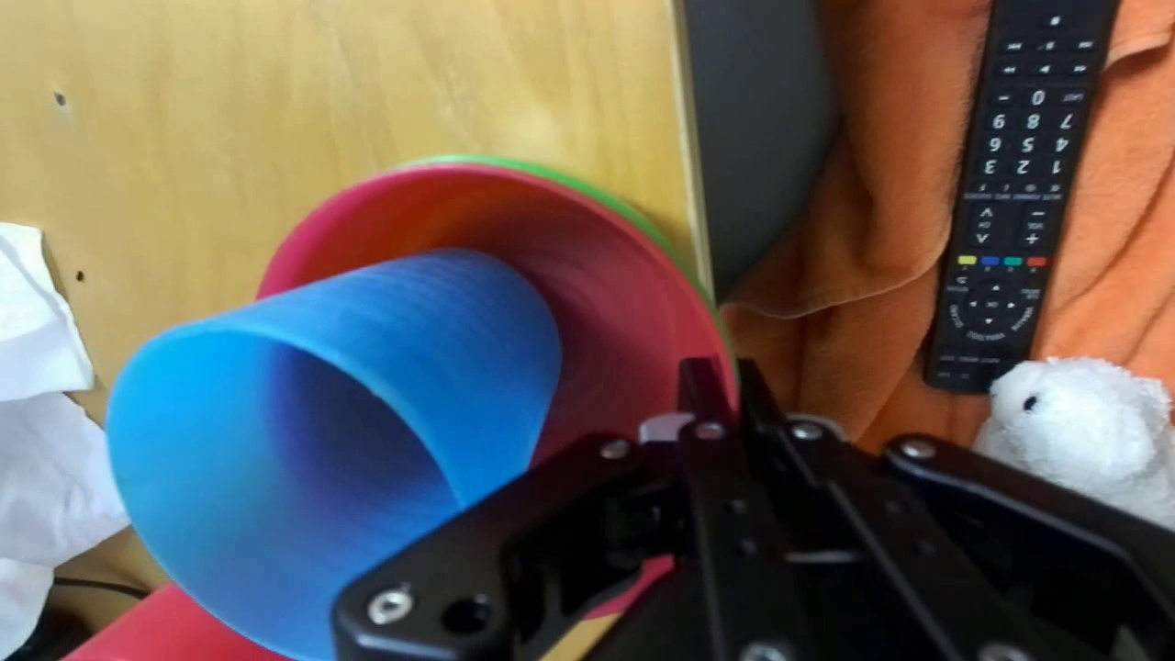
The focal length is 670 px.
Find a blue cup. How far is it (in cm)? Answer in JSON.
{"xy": [477, 320], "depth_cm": 16.9}
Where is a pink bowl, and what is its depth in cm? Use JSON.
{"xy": [625, 302], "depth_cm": 20.2}
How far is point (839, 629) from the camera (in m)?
0.083
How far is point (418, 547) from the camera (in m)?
0.095
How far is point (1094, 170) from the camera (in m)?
0.325
